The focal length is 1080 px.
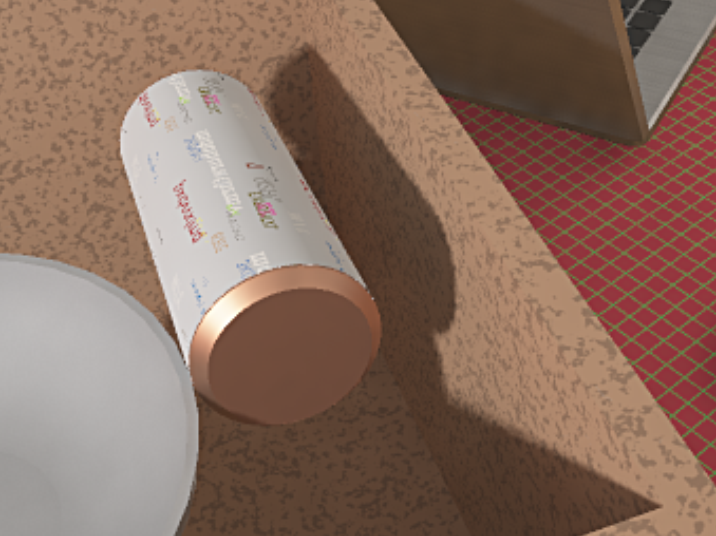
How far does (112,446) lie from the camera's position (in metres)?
0.315

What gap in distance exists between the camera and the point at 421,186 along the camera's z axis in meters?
0.340

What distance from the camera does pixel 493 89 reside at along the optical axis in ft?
1.920

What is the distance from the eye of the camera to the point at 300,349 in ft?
0.935
